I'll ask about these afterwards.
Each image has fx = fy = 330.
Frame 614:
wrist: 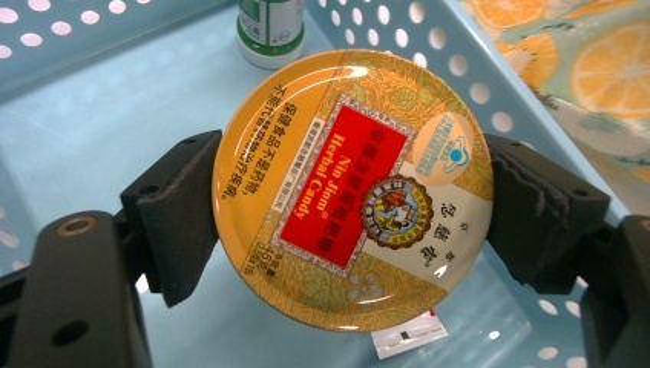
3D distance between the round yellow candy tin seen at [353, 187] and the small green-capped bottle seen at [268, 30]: 0.136 m
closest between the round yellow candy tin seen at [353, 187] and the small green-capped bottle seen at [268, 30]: The round yellow candy tin
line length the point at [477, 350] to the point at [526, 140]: 0.115 m
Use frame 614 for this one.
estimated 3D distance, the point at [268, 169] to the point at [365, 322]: 0.041 m
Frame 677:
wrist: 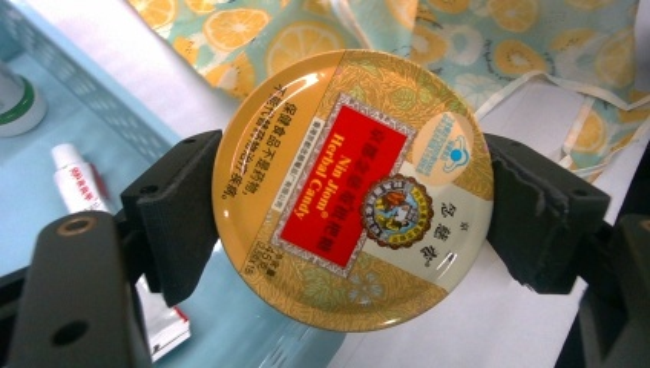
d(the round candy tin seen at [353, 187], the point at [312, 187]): 0.010 m
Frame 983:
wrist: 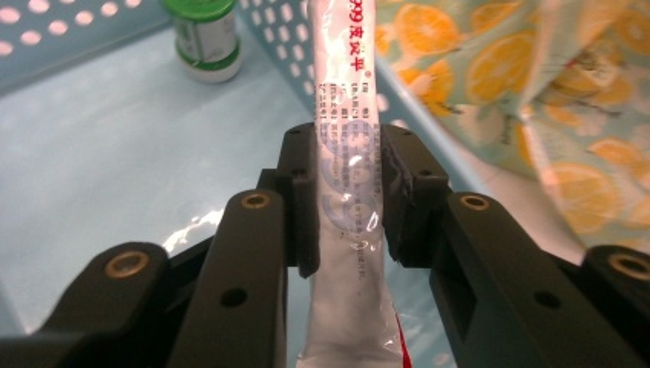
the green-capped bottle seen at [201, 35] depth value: 0.182 m
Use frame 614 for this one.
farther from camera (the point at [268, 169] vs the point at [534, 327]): The point at [534, 327]
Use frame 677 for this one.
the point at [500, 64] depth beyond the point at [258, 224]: 0.215 m
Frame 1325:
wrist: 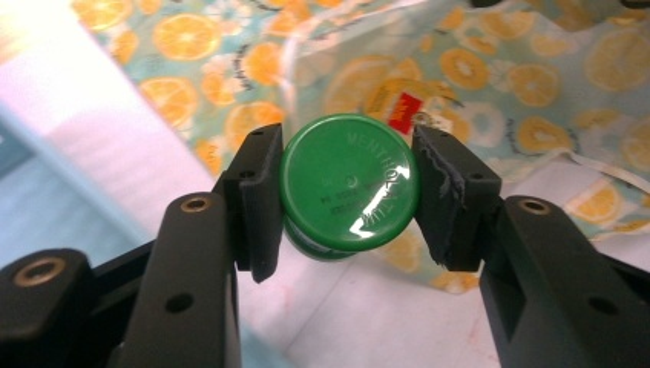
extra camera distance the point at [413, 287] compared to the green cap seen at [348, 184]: 0.148 m
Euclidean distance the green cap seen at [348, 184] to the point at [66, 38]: 0.315 m
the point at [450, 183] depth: 0.075 m
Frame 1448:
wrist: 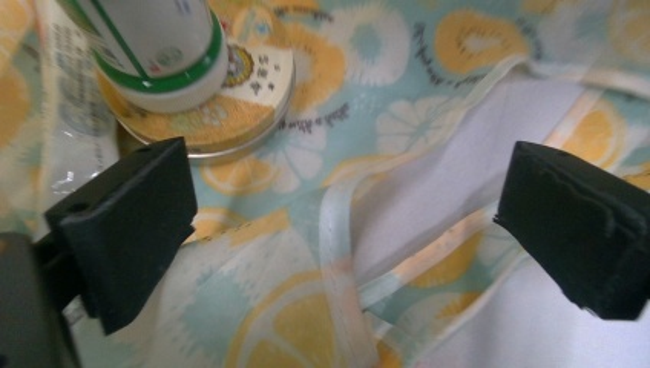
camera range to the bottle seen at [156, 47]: 0.089 m
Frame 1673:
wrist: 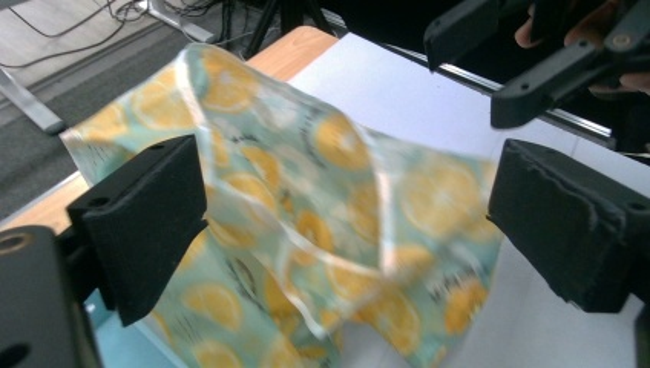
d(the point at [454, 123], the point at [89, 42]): 1.697 m
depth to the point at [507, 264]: 0.354 m
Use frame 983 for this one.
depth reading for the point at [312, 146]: 0.098 m
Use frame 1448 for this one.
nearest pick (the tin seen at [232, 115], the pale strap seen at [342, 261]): The pale strap
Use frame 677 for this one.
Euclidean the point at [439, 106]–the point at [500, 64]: 0.263 m
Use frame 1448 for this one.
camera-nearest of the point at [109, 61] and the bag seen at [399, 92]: The point at [109, 61]
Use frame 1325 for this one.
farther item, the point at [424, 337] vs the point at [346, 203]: The point at [424, 337]
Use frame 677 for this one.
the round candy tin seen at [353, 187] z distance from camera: 0.077 m
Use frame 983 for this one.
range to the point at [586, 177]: 0.202 m
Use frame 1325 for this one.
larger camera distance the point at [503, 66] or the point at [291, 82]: The point at [503, 66]
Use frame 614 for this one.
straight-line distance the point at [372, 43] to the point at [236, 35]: 0.081 m
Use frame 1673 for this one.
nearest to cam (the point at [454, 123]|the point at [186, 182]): The point at [186, 182]
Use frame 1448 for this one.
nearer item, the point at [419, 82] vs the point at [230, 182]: The point at [230, 182]
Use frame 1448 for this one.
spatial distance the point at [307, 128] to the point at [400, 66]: 0.056 m
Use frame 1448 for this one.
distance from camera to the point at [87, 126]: 0.116 m
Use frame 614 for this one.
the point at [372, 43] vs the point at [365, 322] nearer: The point at [365, 322]
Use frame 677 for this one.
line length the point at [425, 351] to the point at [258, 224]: 0.178 m
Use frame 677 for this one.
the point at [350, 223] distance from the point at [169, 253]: 0.039 m
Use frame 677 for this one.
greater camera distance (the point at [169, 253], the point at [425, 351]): The point at [425, 351]
